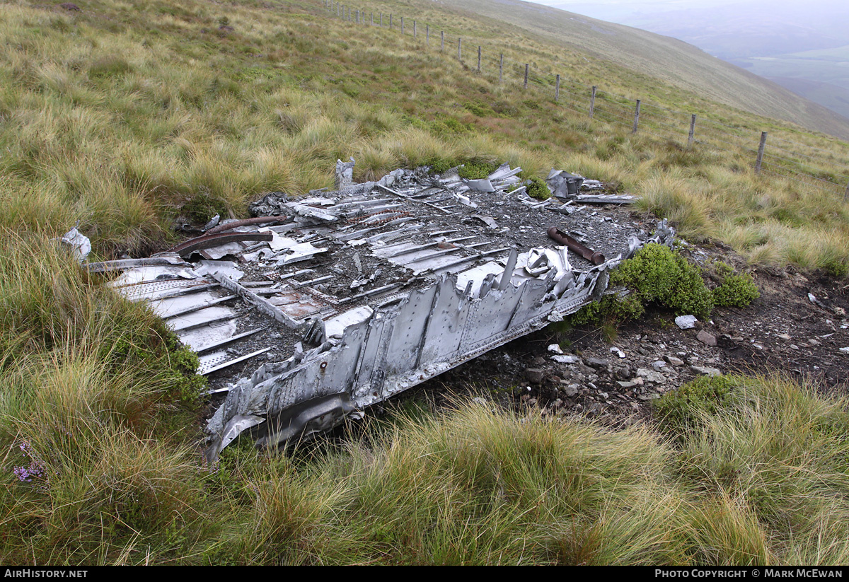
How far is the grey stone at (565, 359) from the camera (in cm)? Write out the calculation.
Endpoints: (551, 359), (579, 359)
True size ≈ 30.2 cm
Size in the image = 579 - 551 = 28 px
Focal length ≈ 440 px
Depth = focal length * true size / size in the image = 440 * 30.2 / 28 = 474.6 cm
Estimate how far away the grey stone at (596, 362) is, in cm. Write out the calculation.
Endpoints: (586, 361), (609, 364)
True size ≈ 24.6 cm
Size in the image = sqrt((609 - 586)^2 + (364 - 361)^2) = 23 px
Depth = focal length * true size / size in the image = 440 * 24.6 / 23 = 470.6 cm
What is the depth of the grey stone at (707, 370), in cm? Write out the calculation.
Endpoints: (690, 368), (721, 373)
True size ≈ 33.2 cm
Size in the image = sqrt((721 - 690)^2 + (373 - 368)^2) = 31 px
Depth = focal length * true size / size in the image = 440 * 33.2 / 31 = 471.2 cm
